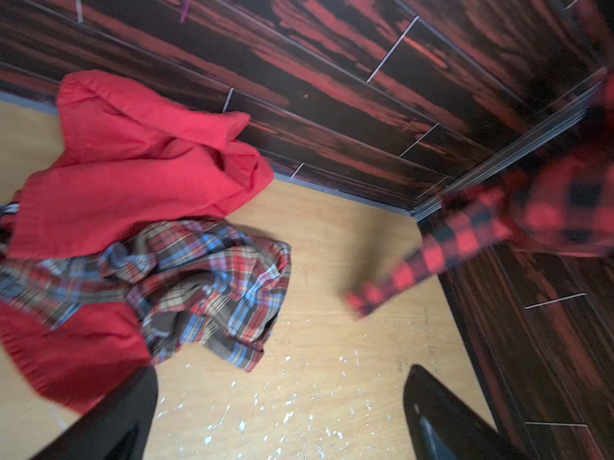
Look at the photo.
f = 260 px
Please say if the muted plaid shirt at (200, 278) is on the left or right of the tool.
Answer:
Left
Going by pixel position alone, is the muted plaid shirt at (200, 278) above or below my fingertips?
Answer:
Above
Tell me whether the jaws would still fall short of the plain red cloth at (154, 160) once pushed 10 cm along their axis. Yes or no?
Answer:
Yes
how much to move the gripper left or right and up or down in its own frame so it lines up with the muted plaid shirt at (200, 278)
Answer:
Left: 8.7 cm / down: 10.7 cm
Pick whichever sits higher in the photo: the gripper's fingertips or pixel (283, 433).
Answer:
The gripper's fingertips
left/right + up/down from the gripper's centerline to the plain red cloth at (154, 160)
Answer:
Left: 16.4 cm / up: 0.8 cm
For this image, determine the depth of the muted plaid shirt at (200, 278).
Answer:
32.3 cm
